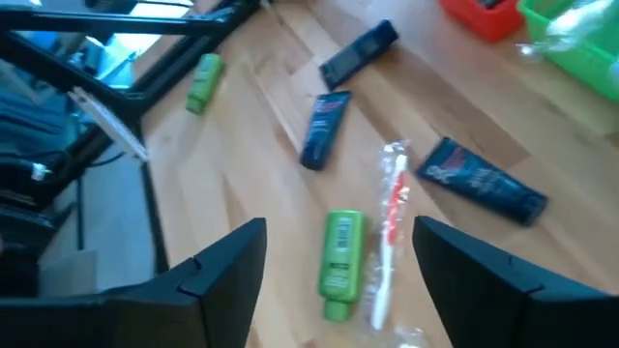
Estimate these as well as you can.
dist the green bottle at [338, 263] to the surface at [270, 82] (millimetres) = 279
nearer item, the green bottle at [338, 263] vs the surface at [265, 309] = green bottle at [338, 263]
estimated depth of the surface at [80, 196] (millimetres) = 2132
